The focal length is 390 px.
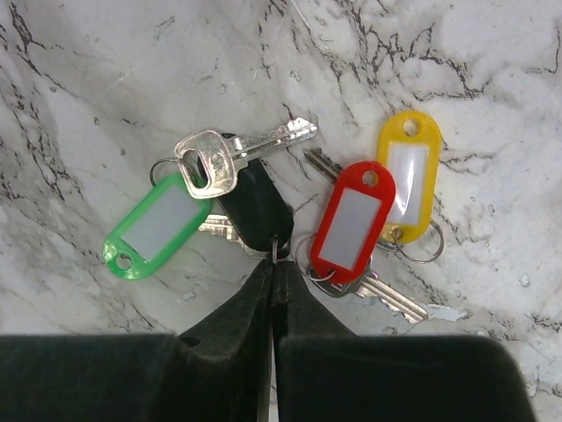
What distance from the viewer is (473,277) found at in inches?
5.99

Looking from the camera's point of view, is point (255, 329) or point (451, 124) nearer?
point (255, 329)

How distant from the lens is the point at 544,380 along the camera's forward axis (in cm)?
15.9

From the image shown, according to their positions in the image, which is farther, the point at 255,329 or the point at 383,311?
the point at 383,311

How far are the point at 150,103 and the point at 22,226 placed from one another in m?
0.074

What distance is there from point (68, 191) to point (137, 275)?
4.4 centimetres

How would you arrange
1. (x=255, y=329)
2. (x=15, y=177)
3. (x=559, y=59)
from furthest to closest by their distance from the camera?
(x=15, y=177)
(x=559, y=59)
(x=255, y=329)

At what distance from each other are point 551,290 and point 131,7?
194mm

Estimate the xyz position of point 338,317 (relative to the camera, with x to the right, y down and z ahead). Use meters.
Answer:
(0.024, 0.044, 0.159)

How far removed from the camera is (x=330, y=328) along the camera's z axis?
0.081m

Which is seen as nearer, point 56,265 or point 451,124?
point 451,124

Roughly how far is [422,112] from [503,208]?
0.164 feet

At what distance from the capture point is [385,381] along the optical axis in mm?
31

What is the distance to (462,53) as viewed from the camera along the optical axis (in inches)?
5.34

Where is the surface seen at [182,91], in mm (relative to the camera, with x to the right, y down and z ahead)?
(-36, -44, 144)

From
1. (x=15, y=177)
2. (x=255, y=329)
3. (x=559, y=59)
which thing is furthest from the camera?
(x=15, y=177)

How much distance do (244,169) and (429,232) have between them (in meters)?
0.076

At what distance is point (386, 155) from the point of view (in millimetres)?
139

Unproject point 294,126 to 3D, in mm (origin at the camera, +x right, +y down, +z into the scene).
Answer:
(5, -31, 144)

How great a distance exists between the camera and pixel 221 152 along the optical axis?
5.74 inches

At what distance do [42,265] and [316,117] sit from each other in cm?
12.7

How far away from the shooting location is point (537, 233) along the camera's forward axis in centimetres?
14.7

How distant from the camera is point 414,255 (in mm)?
152
